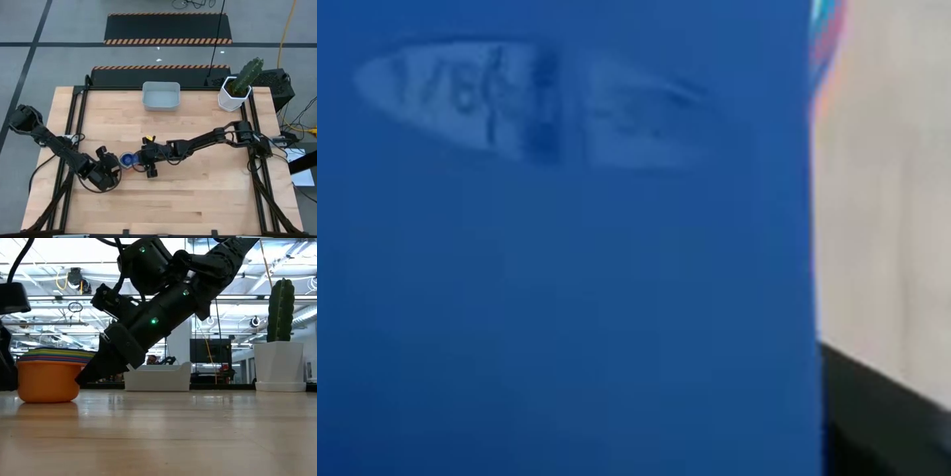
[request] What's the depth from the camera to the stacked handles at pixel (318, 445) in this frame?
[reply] 2.5 inches.
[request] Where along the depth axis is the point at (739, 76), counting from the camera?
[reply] Roughly 3.2 inches.
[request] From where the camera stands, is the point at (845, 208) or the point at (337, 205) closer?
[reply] The point at (337, 205).
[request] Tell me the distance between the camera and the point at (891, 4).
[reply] 7.9 inches.
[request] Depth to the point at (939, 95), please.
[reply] 7.7 inches, roughly.
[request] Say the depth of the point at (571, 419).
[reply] That's 2.7 inches.
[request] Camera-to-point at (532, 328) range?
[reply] Roughly 2.7 inches.
